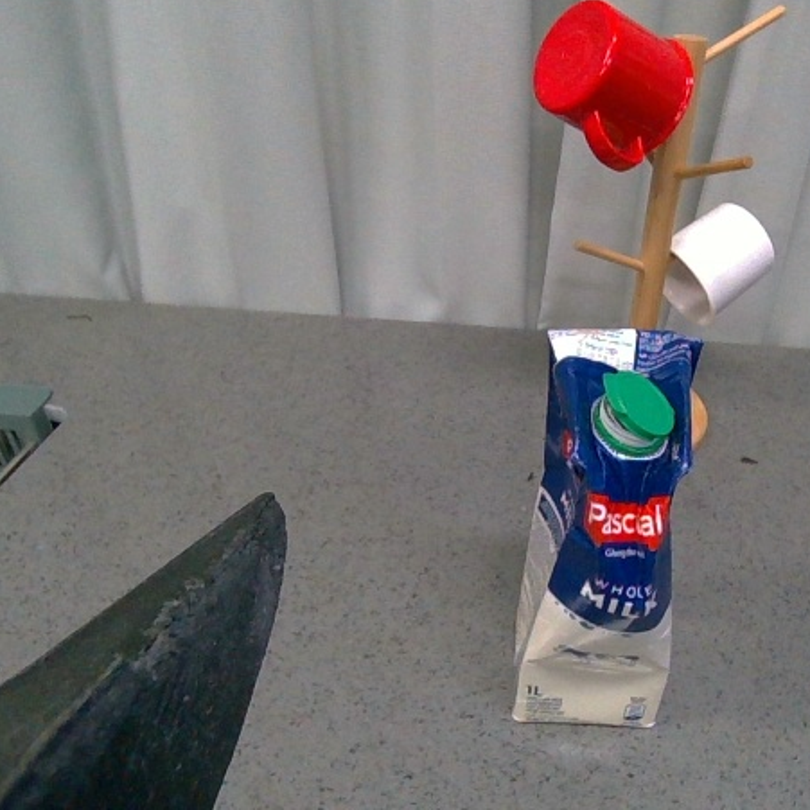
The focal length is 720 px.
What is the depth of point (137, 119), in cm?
62.6
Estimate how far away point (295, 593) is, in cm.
42.8
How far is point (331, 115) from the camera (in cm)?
62.8
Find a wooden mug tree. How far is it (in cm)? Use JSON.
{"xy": [670, 158], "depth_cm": 46.8}
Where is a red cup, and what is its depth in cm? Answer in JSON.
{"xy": [611, 78], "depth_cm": 39.2}
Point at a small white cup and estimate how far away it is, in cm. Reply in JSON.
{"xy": [722, 252], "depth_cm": 51.2}
